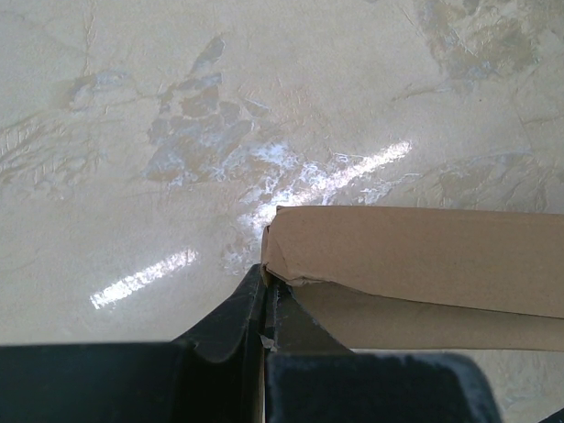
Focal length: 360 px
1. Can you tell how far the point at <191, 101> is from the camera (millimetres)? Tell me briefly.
Maybe 258 millimeters.
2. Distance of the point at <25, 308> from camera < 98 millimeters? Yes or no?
No.
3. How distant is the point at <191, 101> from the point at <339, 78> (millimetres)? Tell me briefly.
roughly 109 millimeters
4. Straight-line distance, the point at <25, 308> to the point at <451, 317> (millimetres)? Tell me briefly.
Just about 261 millimeters.
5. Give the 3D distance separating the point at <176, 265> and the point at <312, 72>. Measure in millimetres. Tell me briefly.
Roughly 167 millimeters.
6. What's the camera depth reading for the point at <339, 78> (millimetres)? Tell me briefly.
It's about 260 millimeters away.
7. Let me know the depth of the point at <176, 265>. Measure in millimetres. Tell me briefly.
Maybe 242 millimeters.
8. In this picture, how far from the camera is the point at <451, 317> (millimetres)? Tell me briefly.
Its depth is about 149 millimeters.
